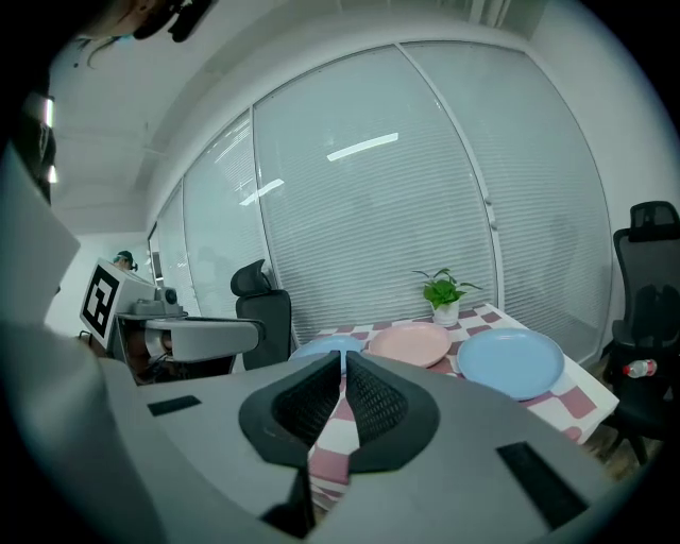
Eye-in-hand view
camera distance pixel <377, 271> minus the pink plate seen at <409, 343>:
23cm
pixel <362, 349> ↔ the pink plate seen at <409, 343> distance:
16cm
closer: pixel <362, 349> or pixel <366, 373>:
pixel <366, 373>
pixel <387, 320> z-depth:
73cm
camera depth of pixel <196, 305>:
122cm
pixel <205, 310>–pixel <366, 373> distance:
168cm
closer one (pixel <205, 310>, pixel <296, 376>):
pixel <296, 376>
true distance pixel <387, 320> to pixel <377, 271>:
24cm
